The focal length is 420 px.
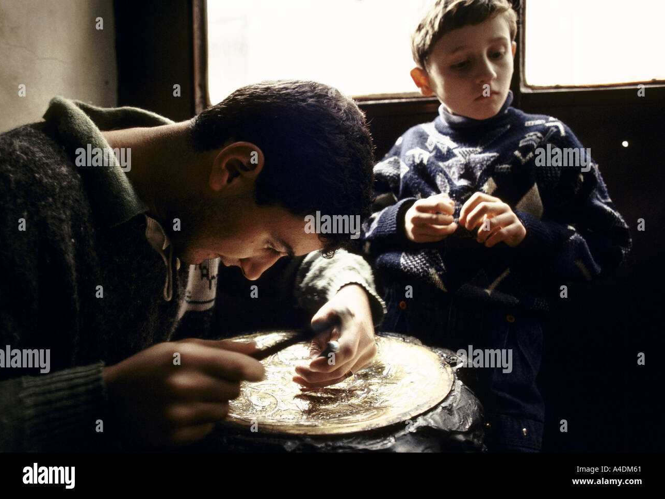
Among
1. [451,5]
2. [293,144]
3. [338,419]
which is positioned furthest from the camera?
[451,5]

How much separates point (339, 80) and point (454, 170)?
1.18 ft

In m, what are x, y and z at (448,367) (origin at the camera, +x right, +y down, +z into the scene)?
(0.21, 0.22, 0.78)

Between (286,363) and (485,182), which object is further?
(485,182)

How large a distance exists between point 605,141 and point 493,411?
2.57 feet

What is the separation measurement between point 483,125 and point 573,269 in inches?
15.7

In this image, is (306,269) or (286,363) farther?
(306,269)

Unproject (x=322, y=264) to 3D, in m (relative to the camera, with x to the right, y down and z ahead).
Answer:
(-0.03, 0.04, 1.09)

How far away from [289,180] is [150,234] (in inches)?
11.2

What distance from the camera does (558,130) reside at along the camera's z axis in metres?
1.00

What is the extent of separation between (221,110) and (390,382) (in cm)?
58

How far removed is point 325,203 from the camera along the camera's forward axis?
748 mm

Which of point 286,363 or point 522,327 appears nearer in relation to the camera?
point 286,363

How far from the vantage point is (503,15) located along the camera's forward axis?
95cm

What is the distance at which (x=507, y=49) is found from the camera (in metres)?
0.95

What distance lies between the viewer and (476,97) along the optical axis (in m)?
0.97

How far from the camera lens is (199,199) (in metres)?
0.78

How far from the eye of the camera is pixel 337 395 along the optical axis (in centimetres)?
71

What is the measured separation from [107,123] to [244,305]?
0.68 metres

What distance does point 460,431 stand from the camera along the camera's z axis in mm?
611

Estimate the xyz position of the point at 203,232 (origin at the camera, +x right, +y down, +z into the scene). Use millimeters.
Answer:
(-245, -32, 802)

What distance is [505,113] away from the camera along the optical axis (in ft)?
3.40

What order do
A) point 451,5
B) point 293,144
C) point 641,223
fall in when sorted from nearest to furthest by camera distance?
point 293,144 < point 451,5 < point 641,223
